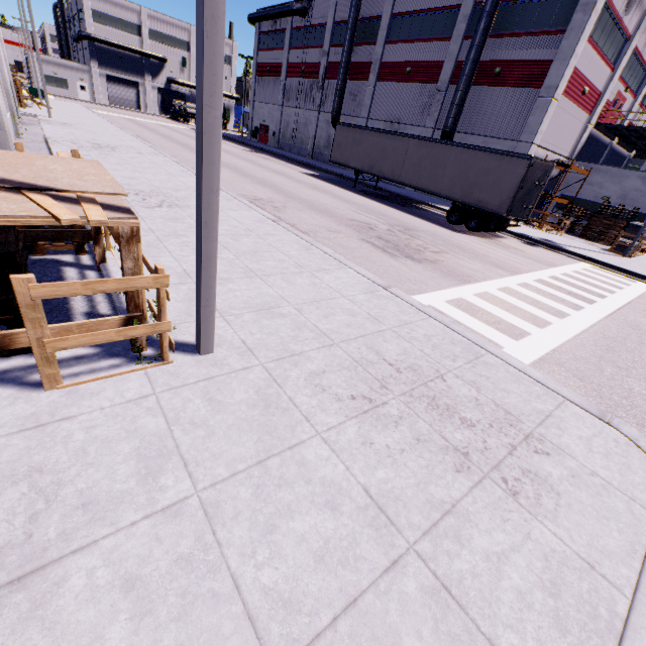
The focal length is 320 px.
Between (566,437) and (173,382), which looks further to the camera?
(566,437)

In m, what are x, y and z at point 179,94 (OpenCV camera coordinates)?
(-27.69, -44.02, 62.19)

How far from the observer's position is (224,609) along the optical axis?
2025 millimetres

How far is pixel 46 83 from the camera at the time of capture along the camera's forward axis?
5131 centimetres

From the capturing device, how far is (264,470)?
2.88m

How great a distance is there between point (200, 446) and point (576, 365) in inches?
279

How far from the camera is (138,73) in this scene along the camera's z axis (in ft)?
187

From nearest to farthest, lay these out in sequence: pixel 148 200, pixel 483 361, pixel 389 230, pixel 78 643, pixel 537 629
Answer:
pixel 78 643 → pixel 537 629 → pixel 483 361 → pixel 148 200 → pixel 389 230

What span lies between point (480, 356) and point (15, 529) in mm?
5789

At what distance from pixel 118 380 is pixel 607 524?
510cm

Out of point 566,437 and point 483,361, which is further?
point 483,361

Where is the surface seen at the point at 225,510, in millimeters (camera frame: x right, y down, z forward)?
(-763, 1467, 2531)

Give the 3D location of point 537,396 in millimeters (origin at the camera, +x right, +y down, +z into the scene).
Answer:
(3152, 1075, 4746)

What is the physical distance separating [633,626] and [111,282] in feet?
16.4

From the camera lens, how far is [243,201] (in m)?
11.9

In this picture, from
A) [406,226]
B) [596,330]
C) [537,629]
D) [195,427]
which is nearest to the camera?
[537,629]

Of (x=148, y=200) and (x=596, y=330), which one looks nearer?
(x=596, y=330)

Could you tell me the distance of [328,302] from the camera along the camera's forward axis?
6.07 m

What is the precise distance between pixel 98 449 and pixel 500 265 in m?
13.3

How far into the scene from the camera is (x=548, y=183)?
26406 mm

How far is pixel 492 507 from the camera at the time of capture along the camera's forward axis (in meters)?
3.02

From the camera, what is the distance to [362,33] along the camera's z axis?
100 ft

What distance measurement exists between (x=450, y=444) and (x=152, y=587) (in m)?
2.95
